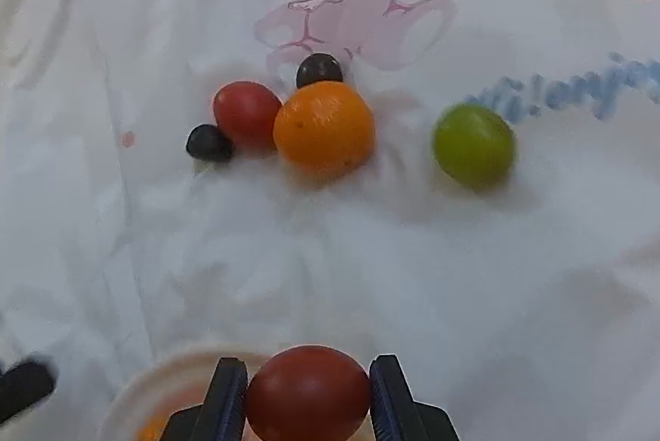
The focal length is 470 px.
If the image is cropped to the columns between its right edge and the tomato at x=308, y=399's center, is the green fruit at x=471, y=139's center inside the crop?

yes

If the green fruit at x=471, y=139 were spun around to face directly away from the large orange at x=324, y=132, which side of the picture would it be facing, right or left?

right

